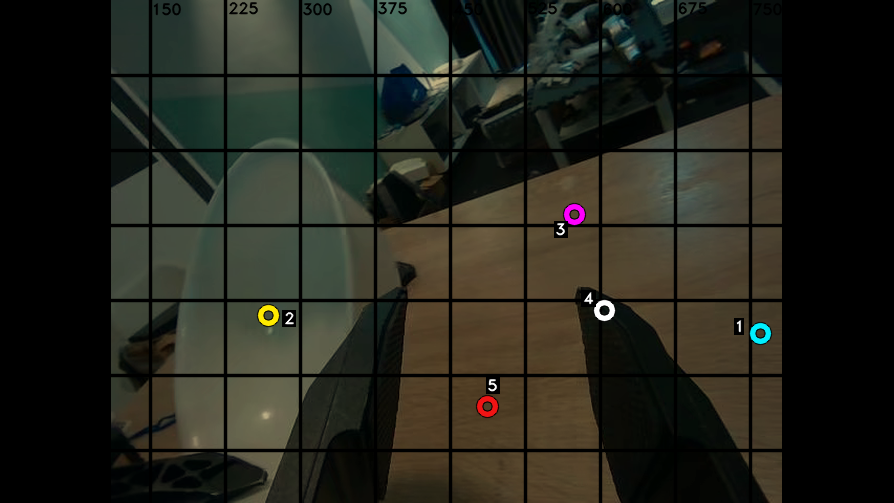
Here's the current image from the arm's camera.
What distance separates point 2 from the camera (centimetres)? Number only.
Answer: 24.4
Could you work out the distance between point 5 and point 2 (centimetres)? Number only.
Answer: 14.3
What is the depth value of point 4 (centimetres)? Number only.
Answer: 9.0
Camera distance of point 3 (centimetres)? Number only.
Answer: 38.2
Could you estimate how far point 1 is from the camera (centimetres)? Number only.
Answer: 21.1
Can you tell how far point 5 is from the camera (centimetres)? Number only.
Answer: 26.7
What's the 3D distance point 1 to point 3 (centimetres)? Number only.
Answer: 19.0
